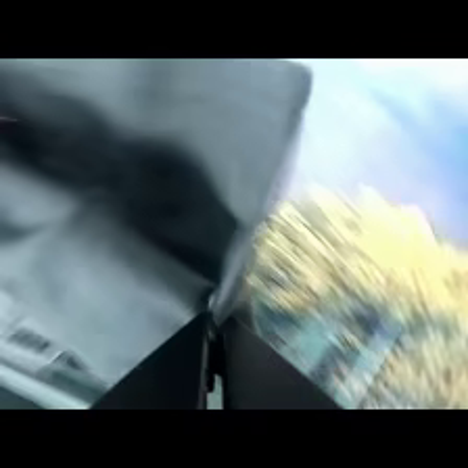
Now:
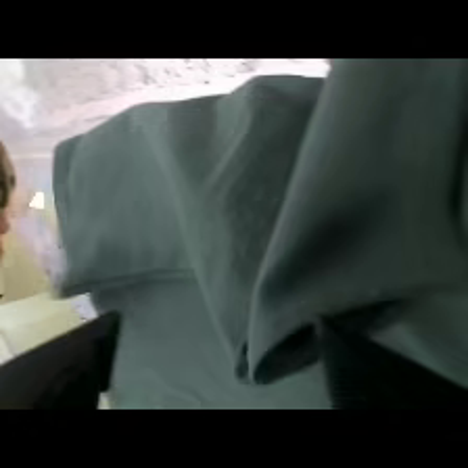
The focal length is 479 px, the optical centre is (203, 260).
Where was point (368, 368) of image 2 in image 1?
on the gripper
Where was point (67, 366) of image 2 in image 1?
on the gripper
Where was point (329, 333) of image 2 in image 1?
on the gripper
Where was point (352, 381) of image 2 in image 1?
on the gripper
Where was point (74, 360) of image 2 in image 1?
on the gripper
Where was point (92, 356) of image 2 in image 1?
on the gripper
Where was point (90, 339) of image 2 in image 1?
on the gripper
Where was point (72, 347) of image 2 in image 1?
on the gripper
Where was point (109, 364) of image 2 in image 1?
on the gripper
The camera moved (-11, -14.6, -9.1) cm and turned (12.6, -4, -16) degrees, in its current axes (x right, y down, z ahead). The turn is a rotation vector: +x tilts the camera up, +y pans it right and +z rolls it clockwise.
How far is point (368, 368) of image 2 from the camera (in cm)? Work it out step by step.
In image 1: it moves with the camera, so can't triangulate
Depth by eye ≈ 11.8 cm
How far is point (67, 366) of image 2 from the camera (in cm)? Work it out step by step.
In image 1: it moves with the camera, so can't triangulate
Depth by eye ≈ 12.8 cm
